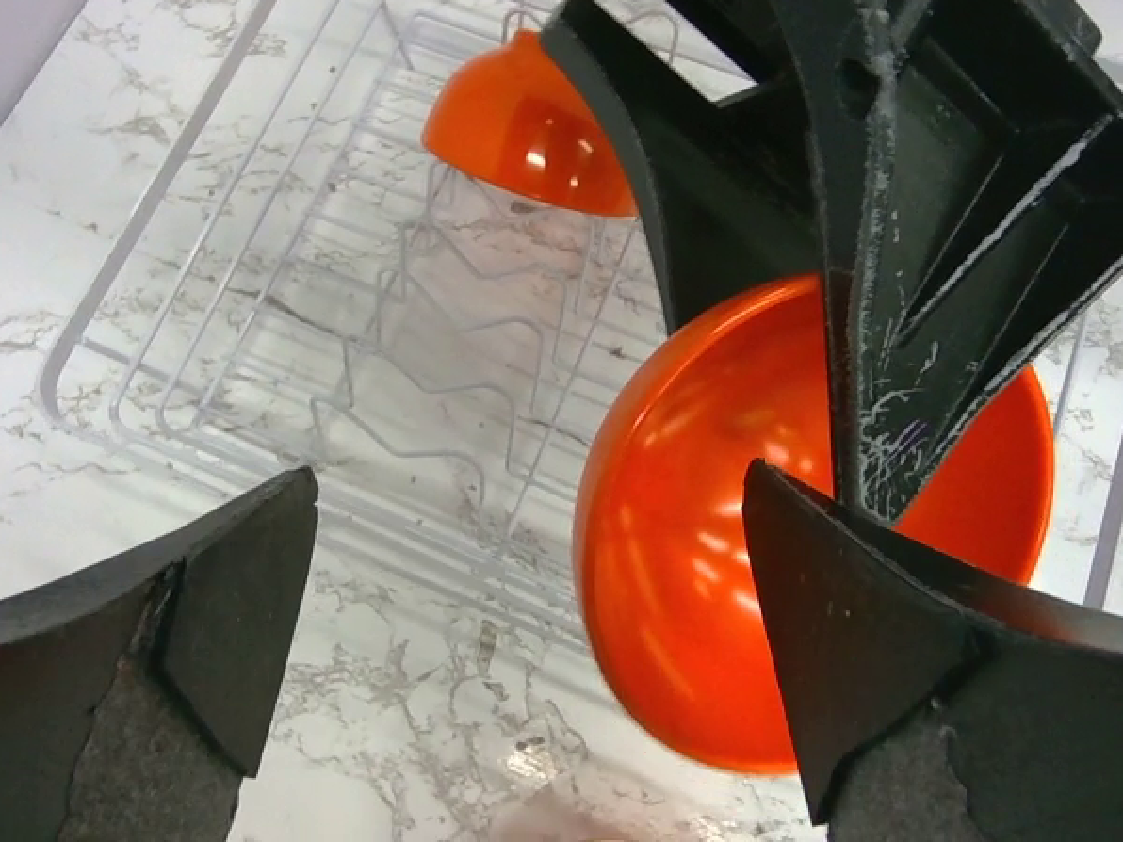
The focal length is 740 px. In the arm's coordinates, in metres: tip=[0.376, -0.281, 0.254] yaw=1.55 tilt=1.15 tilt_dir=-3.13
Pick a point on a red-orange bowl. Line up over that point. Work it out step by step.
Red-orange bowl: pixel (733, 394)
Spot straight below the gripper: (569, 553)
Offset right in the image ≈ 0.047 m
Offset up in the image ≈ 0.024 m
Image right, in the arm's axes = (cos(yaw), sin(yaw)) = (cos(1.55), sin(1.55)) = (0.021, 1.000)
Image up, in the arm's axes = (-sin(yaw), cos(yaw)) = (-1.000, 0.021)
Move = offset right × image right + offset up × image up = 0.047 × (0.021, 1.000) + 0.024 × (-1.000, 0.021) = (-0.023, 0.048) m
New position = tip + move = (0.376, -0.281) + (-0.023, 0.048) = (0.353, -0.233) m
Length of the move = √((-0.023)² + 0.048²) = 0.053 m
Lined up to begin with (within 0.02 m)? 0.053 ≥ 0.02, so no
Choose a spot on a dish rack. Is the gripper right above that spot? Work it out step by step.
Dish rack: pixel (423, 334)
Spot straight below the gripper: (569, 553)
Offset right in the image ≈ -0.078 m
Offset up in the image ≈ 0.118 m
Image right, in the arm's axes = (cos(yaw), sin(yaw)) = (cos(1.55), sin(1.55)) = (0.021, 1.000)
Image up, in the arm's axes = (-sin(yaw), cos(yaw)) = (-1.000, 0.021)
Move = offset right × image right + offset up × image up = -0.078 × (0.021, 1.000) + 0.118 × (-1.000, 0.021) = (-0.120, -0.076) m
New position = tip + move = (0.376, -0.281) + (-0.120, -0.076) = (0.256, -0.357) m
Length of the move = √((-0.120)² + (-0.076)²) = 0.142 m
Lined up (within 0.02 m)? 0.142 ≥ 0.02, so no
